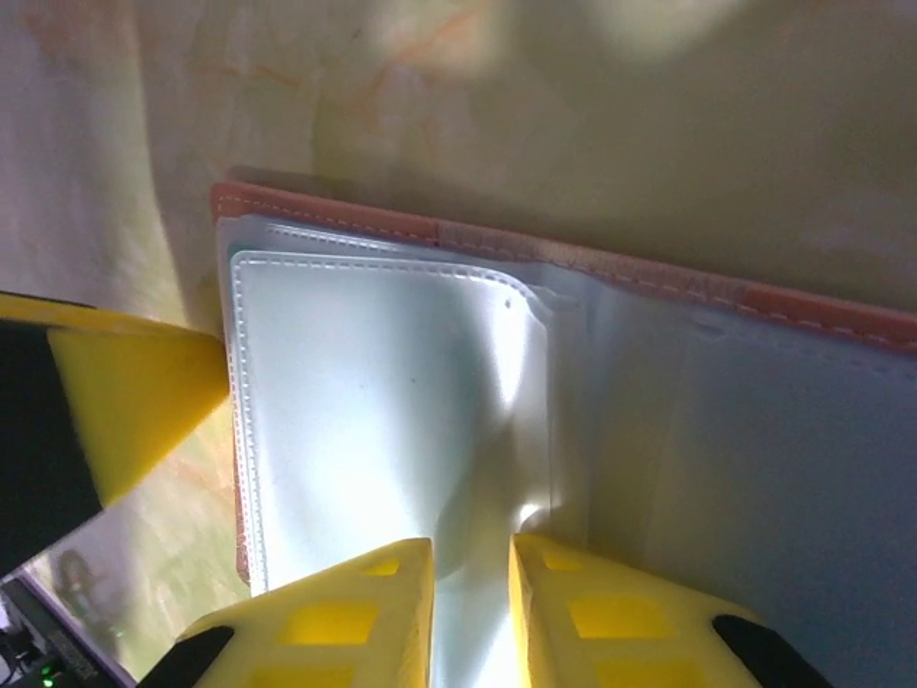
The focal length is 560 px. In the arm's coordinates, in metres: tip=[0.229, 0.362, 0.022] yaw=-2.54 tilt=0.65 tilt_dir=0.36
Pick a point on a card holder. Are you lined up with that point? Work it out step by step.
Card holder: at (387, 386)
Going straight down, the gripper lands at: (487, 550)
Offset right in the image ≈ -0.019 m
Offset up in the image ≈ 0.027 m
Image right, in the arm's axes = (cos(yaw), sin(yaw)) = (cos(-2.54), sin(-2.54)) = (-0.824, -0.566)
Image up, in the arm's axes = (-sin(yaw), cos(yaw)) = (0.566, -0.824)
Move = offset right * image right + offset up * image up = -0.019 * (-0.824, -0.566) + 0.027 * (0.566, -0.824) = (0.031, -0.011) m
Target = tip + move = (0.229, 0.362) + (0.031, -0.011) = (0.260, 0.351) m
Length of the move = sqrt(0.031^2 + (-0.011)^2) = 0.033 m
Lined up (within 0.02 m)? 0.033 >= 0.02, so no
